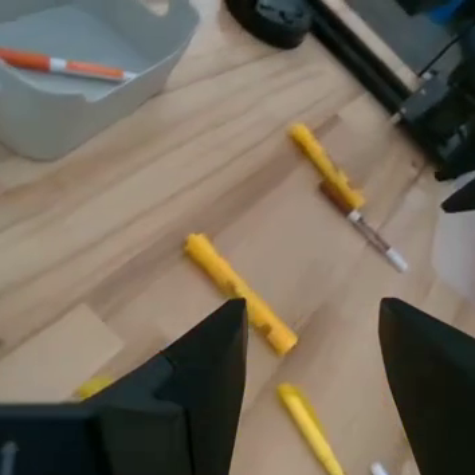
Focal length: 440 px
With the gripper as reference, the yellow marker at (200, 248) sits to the left.
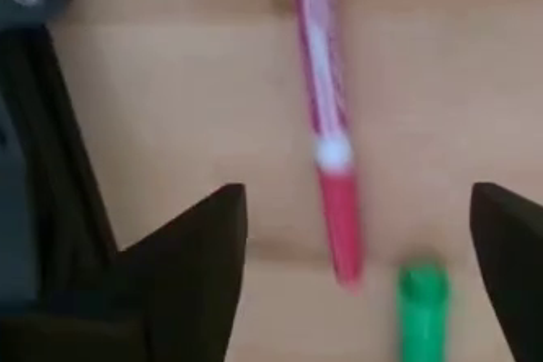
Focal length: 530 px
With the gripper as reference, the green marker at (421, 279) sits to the right.
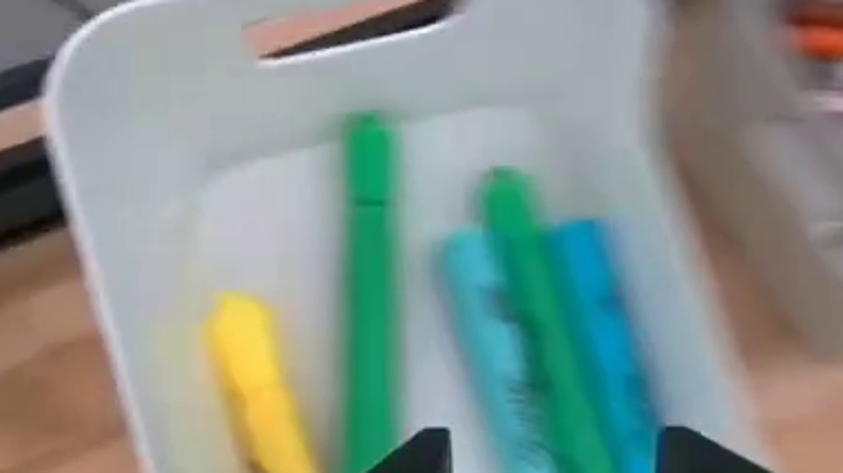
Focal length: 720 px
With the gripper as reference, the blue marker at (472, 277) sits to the left.
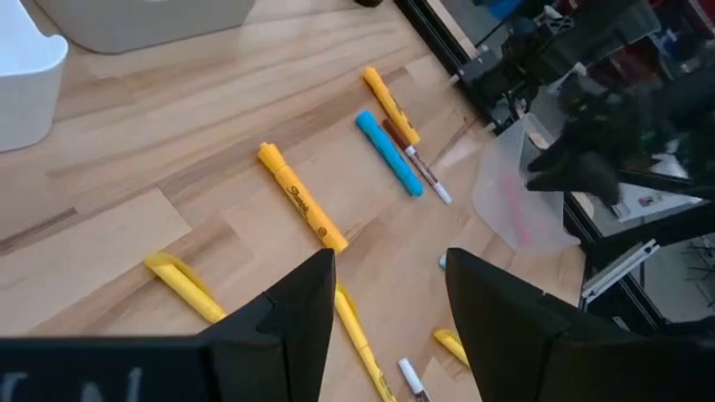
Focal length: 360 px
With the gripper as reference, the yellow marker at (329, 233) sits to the left.
